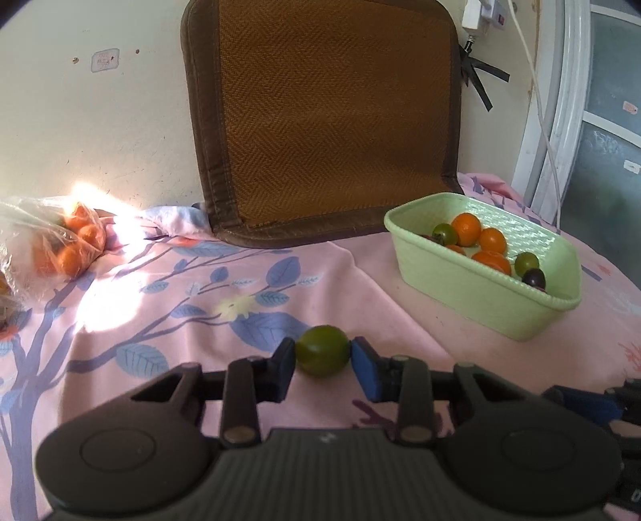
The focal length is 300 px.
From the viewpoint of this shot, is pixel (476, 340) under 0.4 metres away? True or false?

true

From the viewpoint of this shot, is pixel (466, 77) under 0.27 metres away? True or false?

false

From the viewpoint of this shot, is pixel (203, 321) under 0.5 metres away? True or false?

true

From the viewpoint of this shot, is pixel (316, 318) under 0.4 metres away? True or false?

true

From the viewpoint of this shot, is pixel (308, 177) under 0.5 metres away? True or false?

true

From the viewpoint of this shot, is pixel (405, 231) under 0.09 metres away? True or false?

false

